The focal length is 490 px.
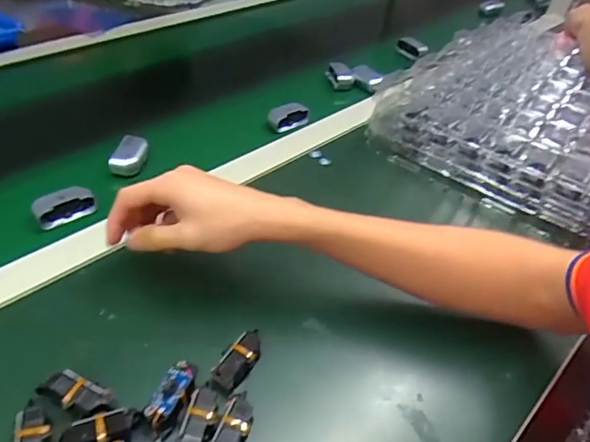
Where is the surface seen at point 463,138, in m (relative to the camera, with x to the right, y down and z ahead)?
(0.197, -0.098, 0.599)

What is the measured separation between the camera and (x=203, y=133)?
74.7 cm

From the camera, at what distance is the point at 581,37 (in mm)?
825

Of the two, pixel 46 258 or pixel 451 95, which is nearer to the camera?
pixel 46 258

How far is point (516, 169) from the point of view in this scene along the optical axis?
0.573 metres

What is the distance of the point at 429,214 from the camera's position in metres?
0.596

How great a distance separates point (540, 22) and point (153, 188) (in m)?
1.041

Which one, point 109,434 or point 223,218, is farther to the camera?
point 223,218

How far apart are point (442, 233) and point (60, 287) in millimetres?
328

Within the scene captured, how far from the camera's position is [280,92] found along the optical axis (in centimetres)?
78.3

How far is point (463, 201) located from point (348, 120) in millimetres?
205

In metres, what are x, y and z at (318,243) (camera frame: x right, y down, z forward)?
(0.018, 0.018, 0.397)

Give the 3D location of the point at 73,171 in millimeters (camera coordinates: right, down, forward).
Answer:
(-248, -56, 537)

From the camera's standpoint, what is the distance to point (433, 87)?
2.184 feet

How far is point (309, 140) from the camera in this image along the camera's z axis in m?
0.661

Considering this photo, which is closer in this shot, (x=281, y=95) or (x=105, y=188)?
(x=105, y=188)

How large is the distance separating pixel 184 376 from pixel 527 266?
27.3cm

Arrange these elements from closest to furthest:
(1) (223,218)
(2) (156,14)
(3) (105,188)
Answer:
(1) (223,218) → (3) (105,188) → (2) (156,14)

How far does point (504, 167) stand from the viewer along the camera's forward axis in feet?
1.904

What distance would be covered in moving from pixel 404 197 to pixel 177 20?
605 millimetres

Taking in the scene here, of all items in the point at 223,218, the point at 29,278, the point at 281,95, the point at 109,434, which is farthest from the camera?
the point at 281,95

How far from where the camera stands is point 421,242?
407 mm

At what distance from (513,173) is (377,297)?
0.236 meters
